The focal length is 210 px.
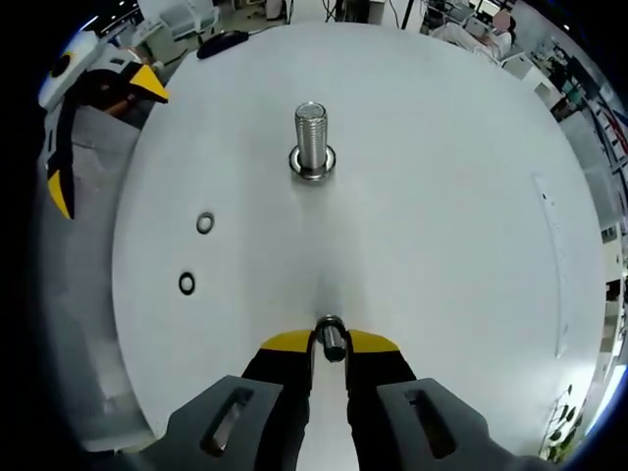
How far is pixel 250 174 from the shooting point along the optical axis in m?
0.166

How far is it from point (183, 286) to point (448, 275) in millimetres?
220

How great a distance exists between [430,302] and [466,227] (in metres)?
0.078

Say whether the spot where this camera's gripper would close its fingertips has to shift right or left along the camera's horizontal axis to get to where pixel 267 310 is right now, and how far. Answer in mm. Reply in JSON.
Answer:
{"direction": "left", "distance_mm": 43}

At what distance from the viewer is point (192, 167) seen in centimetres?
16.9

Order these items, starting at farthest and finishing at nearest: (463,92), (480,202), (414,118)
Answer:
(463,92) > (414,118) > (480,202)

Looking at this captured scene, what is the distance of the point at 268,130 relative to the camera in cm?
17.8

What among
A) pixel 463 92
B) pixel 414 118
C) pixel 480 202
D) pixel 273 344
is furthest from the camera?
pixel 463 92

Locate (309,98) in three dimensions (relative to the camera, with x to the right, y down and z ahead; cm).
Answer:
(-1.3, -15.5, 19.0)

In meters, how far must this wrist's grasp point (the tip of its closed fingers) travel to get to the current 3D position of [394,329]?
0.052

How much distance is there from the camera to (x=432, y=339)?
0.442 feet

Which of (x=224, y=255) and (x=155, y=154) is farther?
(x=155, y=154)

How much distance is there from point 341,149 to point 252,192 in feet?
0.282

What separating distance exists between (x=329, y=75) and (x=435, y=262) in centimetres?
24.6

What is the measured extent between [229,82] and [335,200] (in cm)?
23.3

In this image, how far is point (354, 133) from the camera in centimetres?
17.7

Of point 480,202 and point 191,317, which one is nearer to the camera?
point 191,317

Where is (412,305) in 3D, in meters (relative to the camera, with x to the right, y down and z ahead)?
(0.069, 0.050, 0.141)

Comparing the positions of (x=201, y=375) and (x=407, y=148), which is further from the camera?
(x=407, y=148)

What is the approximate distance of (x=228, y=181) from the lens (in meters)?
0.165

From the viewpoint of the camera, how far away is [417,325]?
13.8 cm

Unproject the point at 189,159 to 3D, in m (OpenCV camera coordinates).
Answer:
(-0.136, -0.083, 0.172)

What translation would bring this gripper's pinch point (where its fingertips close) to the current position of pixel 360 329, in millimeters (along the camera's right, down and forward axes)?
(24, 2, 12)

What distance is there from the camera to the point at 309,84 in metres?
0.196

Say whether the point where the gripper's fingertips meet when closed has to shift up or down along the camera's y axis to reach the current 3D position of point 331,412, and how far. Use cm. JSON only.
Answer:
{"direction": "down", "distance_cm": 7.3}

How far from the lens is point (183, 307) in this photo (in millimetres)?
139

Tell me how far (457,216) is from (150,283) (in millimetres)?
290
